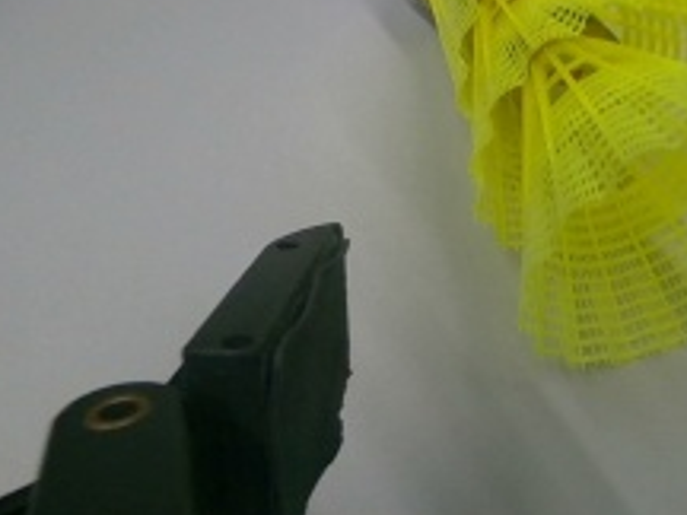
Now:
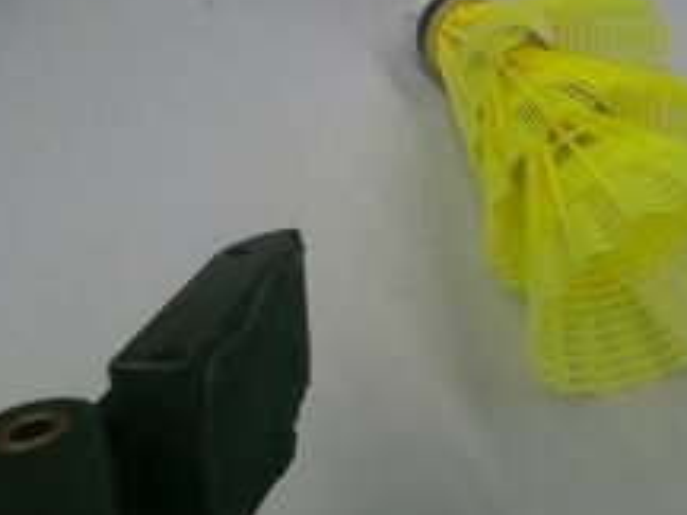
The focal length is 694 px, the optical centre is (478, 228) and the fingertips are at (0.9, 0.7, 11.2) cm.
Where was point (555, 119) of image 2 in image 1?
[548, 50]
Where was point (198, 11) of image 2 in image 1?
out of view
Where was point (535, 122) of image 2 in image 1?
[518, 54]
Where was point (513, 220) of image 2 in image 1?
[514, 172]
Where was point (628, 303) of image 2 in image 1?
[649, 258]
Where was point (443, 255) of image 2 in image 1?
[442, 218]
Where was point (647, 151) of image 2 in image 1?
[650, 78]
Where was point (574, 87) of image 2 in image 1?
[563, 10]
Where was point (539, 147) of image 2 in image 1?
[529, 84]
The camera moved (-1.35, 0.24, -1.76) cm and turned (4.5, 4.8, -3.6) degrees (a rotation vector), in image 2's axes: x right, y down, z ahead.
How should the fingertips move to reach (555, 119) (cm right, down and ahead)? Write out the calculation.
Match in image 1: (548, 50)
Lens distortion: small
Corrected for the turn = (548, 50) rotated by (-4.5, -4.8, 3.6) degrees = (498, 111)
Disparity in x = 498 - 555 = -57 px
Pixels from centre = 498 - 478 = 20 px
Depth = (focal length * move right - pixels from centre * move ahead) / disparity = (694 * (-1.35) - 20 * (-1.76)) / (-57) = (-936.9 - (-35.2)) / (-57) = -901.7 / (-57) = 15.8 cm
Right of the camera = (x - centre x) * depth / focal length = (555 - 478) * 15.8 / 694 = 1.8 cm
Down from the camera = (y - centre y) * depth / focal length = (119 - 228) * 15.8 / 694 = -2.5 cm
Offset = (right, down, depth) - fingertips = (1.8, -2.5, 15.8) - (0.9, 0.7, 11.2) = (0.9, -3.2, 4.6) cm
Would closing now pinch that exact spot? no
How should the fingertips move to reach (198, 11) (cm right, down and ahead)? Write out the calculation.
Match in image 1: out of view, so can't triangulate
Depth: about 22.8 cm
Right of the camera = (x - centre x) * depth / focal length = (198 - 478) * 22.8 / 694 = -9.2 cm
Down from the camera = (y - centre y) * depth / focal length = (11 - 228) * 22.8 / 694 = -7.1 cm
Offset = (right, down, depth) - fingertips = (-9.2, -7.1, 22.8) - (0.9, 0.7, 11.2) = (-10.1, -7.8, 11.6) cm
Would closing now pinch that exact spot? no
